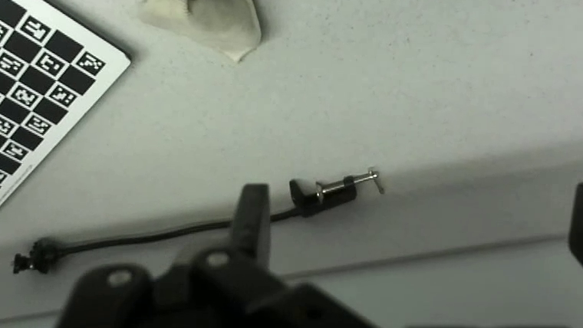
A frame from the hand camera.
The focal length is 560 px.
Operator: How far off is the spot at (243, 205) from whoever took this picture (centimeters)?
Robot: about 14.4 cm
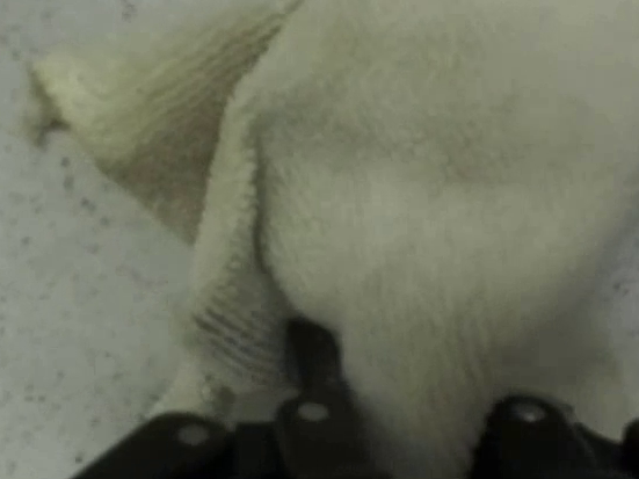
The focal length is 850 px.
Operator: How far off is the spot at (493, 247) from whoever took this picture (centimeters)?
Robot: about 14.4 cm
